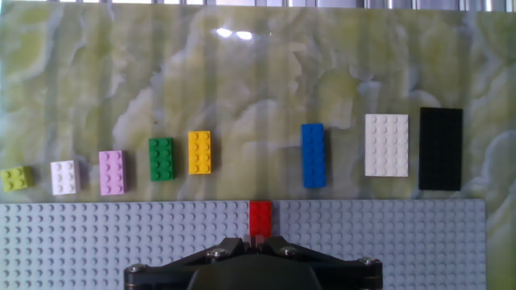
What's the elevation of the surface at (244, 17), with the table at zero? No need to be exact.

0 centimetres

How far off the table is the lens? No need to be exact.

28 centimetres

